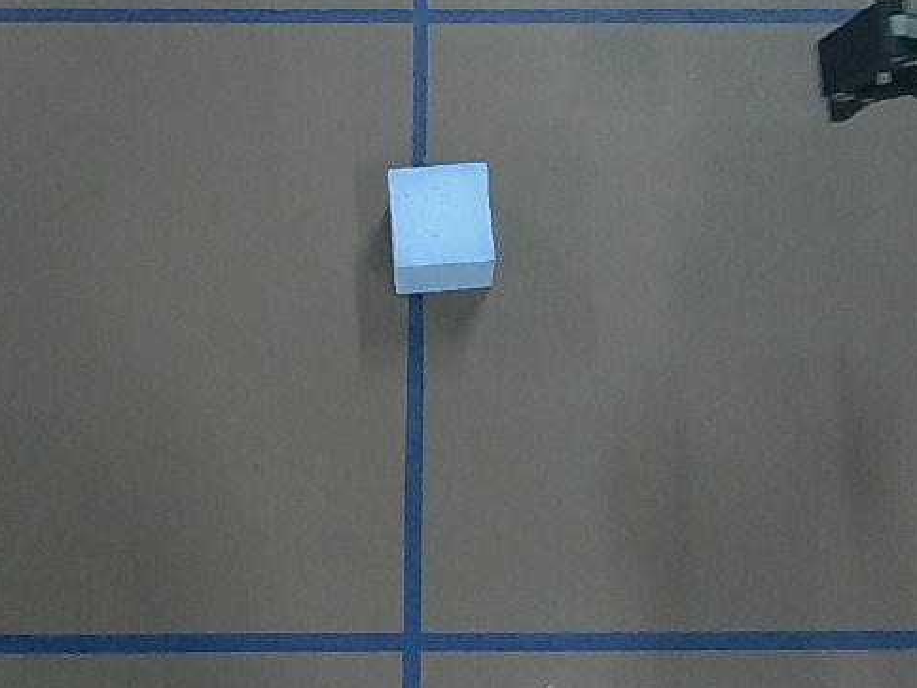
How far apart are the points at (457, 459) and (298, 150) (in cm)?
22.3
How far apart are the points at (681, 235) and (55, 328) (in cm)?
39.7
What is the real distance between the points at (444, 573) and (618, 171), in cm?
27.4
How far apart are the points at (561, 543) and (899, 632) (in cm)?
19.8
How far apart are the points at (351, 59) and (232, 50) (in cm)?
8.0
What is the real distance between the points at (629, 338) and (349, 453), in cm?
18.6
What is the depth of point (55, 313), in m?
0.82
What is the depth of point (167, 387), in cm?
81.3
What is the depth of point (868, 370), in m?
0.82
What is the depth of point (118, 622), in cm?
76.1
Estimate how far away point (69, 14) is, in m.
0.90
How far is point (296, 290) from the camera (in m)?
0.83
